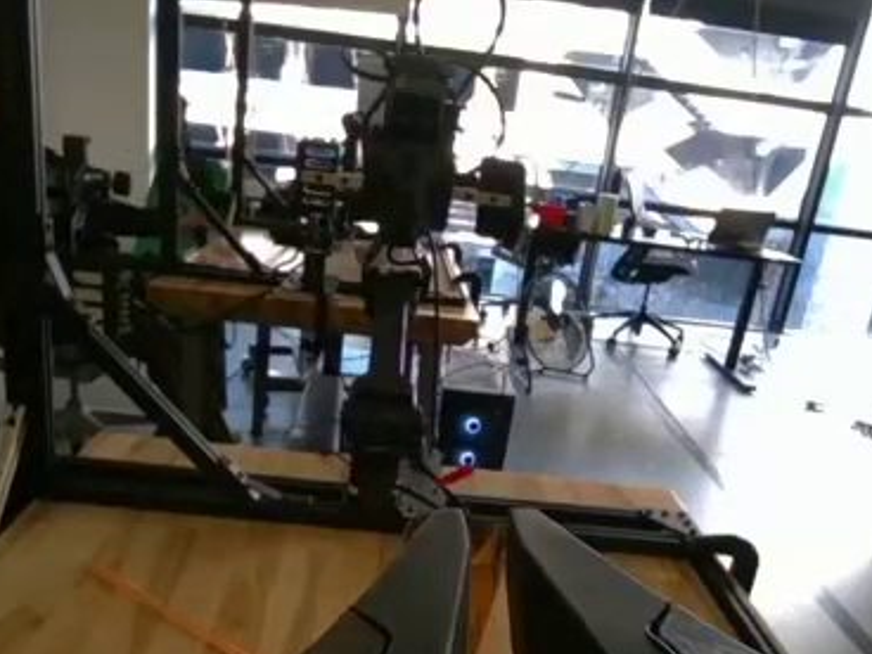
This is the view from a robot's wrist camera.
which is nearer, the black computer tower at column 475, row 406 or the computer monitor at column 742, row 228 The black computer tower
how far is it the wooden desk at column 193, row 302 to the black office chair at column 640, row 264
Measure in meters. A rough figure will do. 3.14 m
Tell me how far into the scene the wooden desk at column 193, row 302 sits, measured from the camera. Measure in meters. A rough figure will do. 1.68 m
